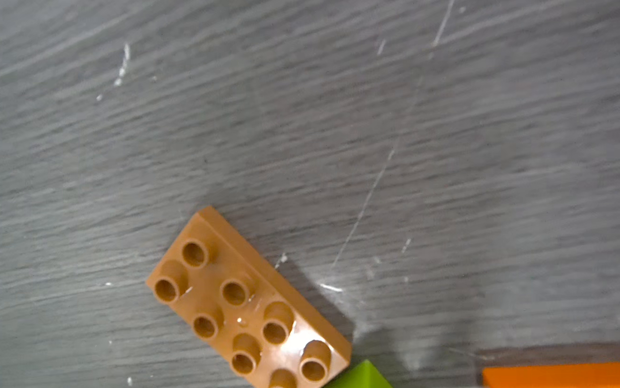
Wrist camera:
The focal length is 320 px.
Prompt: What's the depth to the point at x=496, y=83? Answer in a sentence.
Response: The estimated depth of the point at x=496, y=83 from the camera is 7.9 centimeters.

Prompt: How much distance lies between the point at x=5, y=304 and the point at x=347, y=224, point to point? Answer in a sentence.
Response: The actual distance between the point at x=5, y=304 and the point at x=347, y=224 is close to 15.1 centimeters.

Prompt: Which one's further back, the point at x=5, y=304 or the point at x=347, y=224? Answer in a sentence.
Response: Measured from the camera, the farther of the point at x=5, y=304 and the point at x=347, y=224 is the point at x=5, y=304.

